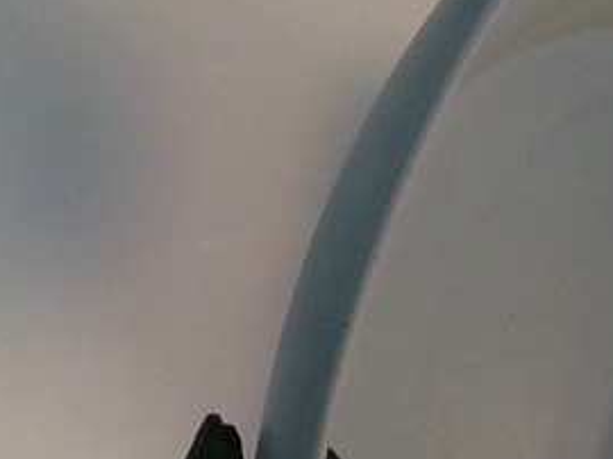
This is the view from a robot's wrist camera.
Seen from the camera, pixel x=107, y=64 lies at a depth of 42.1 cm.
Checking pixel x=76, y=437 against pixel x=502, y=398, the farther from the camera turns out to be pixel x=76, y=437.
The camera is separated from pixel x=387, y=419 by 11.8 cm.
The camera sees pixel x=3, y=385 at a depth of 36.3 cm.
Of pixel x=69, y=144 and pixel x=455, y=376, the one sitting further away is pixel x=69, y=144.
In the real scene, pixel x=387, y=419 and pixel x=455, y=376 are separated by 1.3 cm, point to point.
